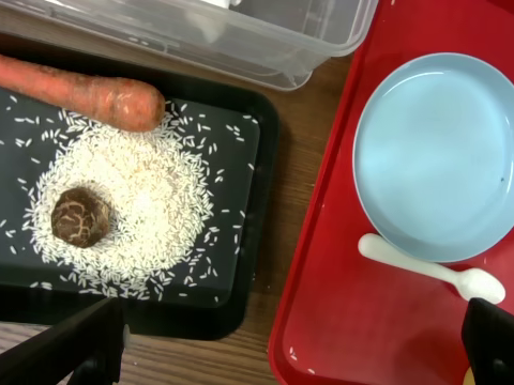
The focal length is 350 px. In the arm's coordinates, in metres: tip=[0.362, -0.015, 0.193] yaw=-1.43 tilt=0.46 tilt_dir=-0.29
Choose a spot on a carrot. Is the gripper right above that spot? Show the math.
Carrot: at (60, 91)
Spot straight below the gripper: (247, 224)
Error right in the picture ≈ -0.130 m
Error up in the picture ≈ 0.096 m
Picture right, in the arm's axes = (cos(yaw), sin(yaw)) = (cos(-1.43), sin(-1.43)) = (0.140, -0.990)
Picture up, in the arm's axes = (-sin(yaw), cos(yaw)) = (0.990, 0.140)
Move = error right · picture right + error up · picture up = -0.130 · (0.140, -0.990) + 0.096 · (0.990, 0.140) = (0.077, 0.142) m
New position = tip + move = (0.362, -0.015) + (0.077, 0.142) = (0.439, 0.127) m
Distance to move = √(0.077² + 0.142²) = 0.162 m
Lined up (within 0.02 m)? 0.162 ≥ 0.02, so no
